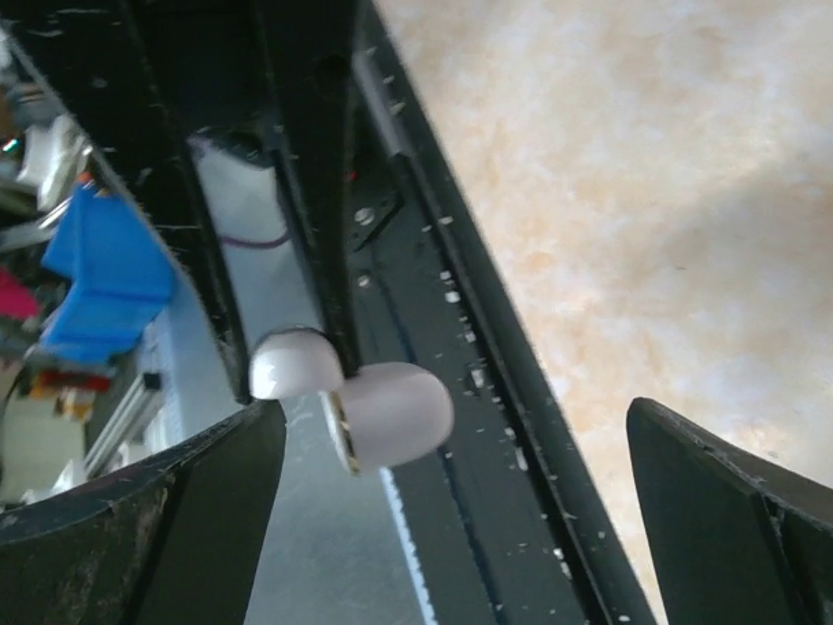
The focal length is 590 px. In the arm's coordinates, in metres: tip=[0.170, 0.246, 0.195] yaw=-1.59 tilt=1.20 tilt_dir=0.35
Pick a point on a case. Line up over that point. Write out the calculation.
Case: pixel (399, 414)
Going straight down, the gripper lands at: (722, 424)
Offset right in the image ≈ -0.009 m
Offset up in the image ≈ -0.001 m
Image right, in the arm's axes = (cos(yaw), sin(yaw)) = (cos(-1.59), sin(-1.59)) = (-0.019, -1.000)
Image up, in the arm's axes = (-sin(yaw), cos(yaw)) = (1.000, -0.019)
Move = offset right × image right + offset up × image up = -0.009 × (-0.019, -1.000) + (-0.001) × (1.000, -0.019) = (-0.001, 0.009) m
Goal = tip + move = (0.170, 0.246) + (-0.001, 0.009) = (0.169, 0.255) m
Distance to move = √((-0.001)² + 0.009²) = 0.009 m
Lined up already (within 0.02 m)? 0.009 < 0.02, so yes
